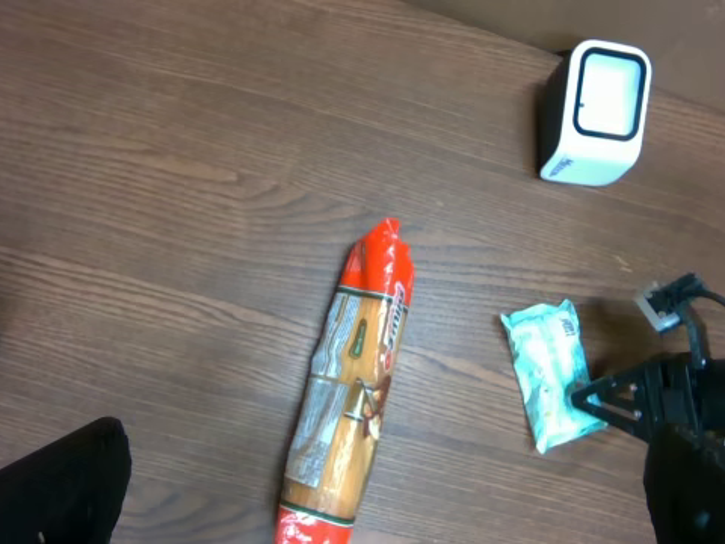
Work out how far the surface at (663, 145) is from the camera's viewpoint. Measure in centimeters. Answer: 56 centimeters
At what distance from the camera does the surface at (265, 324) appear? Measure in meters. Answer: 0.44 meters
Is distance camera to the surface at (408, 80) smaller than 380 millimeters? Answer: no
